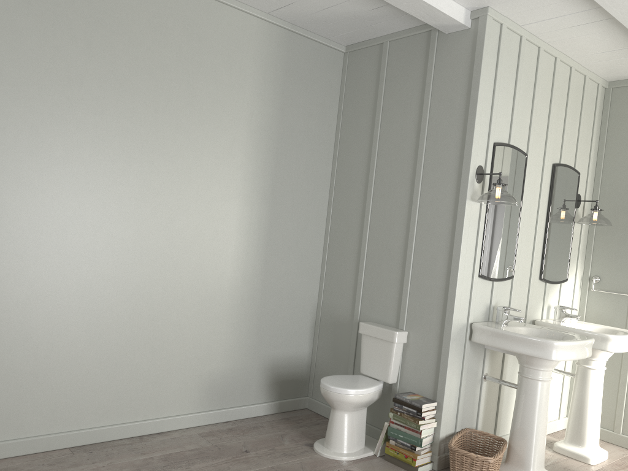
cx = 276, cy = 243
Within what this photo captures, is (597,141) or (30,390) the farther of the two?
(597,141)

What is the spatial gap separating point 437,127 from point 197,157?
1525 mm

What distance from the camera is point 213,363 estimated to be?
3.61 m

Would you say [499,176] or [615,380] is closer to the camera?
[499,176]

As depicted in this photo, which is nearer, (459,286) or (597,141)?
(459,286)

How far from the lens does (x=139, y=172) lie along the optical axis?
3181 millimetres

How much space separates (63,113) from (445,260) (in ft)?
7.71

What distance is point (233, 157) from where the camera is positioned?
358cm

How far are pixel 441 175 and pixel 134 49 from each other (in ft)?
6.52

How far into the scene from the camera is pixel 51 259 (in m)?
2.91

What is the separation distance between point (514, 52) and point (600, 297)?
6.86 feet

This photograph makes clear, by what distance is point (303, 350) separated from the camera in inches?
162

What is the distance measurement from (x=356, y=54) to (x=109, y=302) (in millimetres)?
2501

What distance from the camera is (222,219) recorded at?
356cm

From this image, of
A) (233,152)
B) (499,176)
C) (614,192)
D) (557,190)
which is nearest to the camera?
(499,176)

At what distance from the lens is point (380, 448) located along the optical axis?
3369 millimetres

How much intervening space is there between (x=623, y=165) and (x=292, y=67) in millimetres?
2660

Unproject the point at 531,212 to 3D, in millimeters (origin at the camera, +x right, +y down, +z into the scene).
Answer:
(1759, -217, 3734)

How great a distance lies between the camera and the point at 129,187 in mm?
3152

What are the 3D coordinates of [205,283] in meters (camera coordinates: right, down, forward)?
(-0.46, 0.26, 3.52)

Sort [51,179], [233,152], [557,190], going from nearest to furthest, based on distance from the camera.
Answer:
[51,179]
[233,152]
[557,190]

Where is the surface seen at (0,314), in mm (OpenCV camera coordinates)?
(-1412, 361, 2780)

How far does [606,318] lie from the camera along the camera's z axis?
165 inches
